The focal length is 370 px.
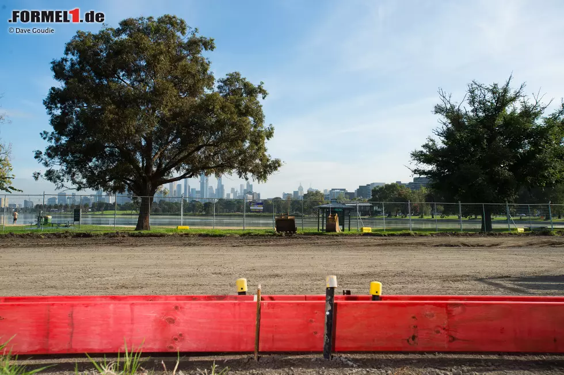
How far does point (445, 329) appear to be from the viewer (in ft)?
16.2

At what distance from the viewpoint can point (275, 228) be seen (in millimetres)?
24891

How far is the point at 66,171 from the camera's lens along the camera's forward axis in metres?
25.0

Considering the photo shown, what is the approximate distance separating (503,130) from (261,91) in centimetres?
2073

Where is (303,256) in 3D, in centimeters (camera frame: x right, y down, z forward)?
(84, 275, 1466)

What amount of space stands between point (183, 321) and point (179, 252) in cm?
1110

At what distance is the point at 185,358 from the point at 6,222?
24.7m

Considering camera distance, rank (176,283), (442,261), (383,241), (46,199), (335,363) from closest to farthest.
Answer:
1. (335,363)
2. (176,283)
3. (442,261)
4. (383,241)
5. (46,199)

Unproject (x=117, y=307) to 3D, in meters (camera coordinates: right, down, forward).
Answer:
(-2.15, 1.57, 4.80)

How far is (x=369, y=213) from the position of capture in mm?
28109

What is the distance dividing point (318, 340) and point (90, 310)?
3.03 metres

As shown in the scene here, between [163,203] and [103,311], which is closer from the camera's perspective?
[103,311]

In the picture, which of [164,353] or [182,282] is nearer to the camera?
[164,353]

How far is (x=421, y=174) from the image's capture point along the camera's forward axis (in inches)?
1342

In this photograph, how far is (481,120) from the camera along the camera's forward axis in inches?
1259

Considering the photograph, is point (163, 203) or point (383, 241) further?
point (163, 203)

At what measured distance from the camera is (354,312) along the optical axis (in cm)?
491

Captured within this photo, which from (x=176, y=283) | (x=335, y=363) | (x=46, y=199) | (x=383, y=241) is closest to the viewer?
(x=335, y=363)

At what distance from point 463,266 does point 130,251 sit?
13.0 metres

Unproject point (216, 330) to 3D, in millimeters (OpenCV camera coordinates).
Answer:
(-858, 1879, 4824)

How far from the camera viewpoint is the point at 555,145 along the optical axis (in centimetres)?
3105

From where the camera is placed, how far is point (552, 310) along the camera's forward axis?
16.1 feet

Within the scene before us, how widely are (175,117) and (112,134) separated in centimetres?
405
